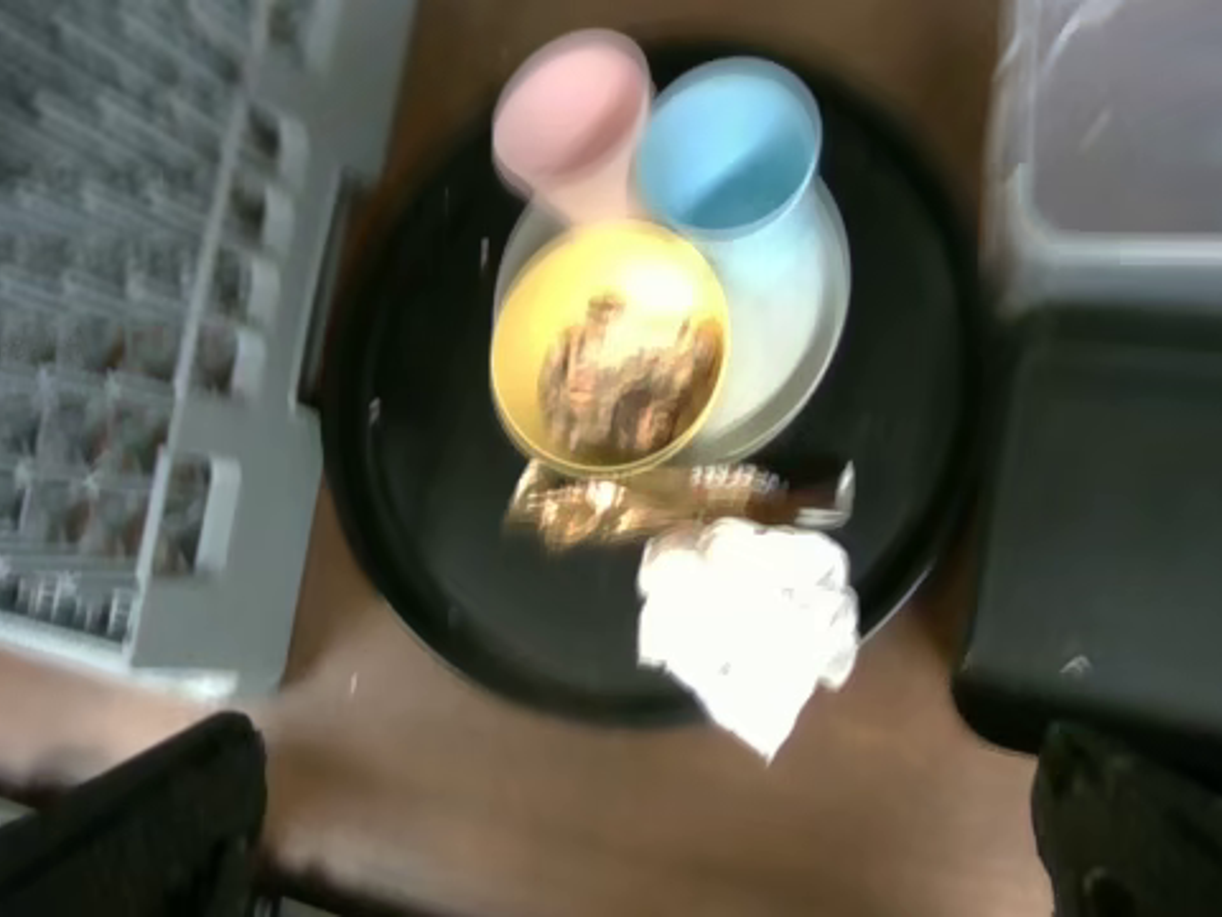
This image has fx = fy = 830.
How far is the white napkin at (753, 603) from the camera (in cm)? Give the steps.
Physical size: about 8.4 cm
Opposite edges: (688, 686), (810, 533)
Apparent size = sqrt((810 - 688)^2 + (686 - 533)^2) = 196 px
Distance = focal length * physical size / apparent size = 830 * 8.4 / 196 = 35.6 cm
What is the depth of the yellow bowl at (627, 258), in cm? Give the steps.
Physical size: about 12.0 cm
Opposite edges: (611, 222), (611, 475)
Apparent size = 475 - 222 = 253 px
Distance = focal length * physical size / apparent size = 830 * 12.0 / 253 = 39.4 cm
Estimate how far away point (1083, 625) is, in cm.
35.9
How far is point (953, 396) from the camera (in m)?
0.389
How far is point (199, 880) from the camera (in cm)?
8.3
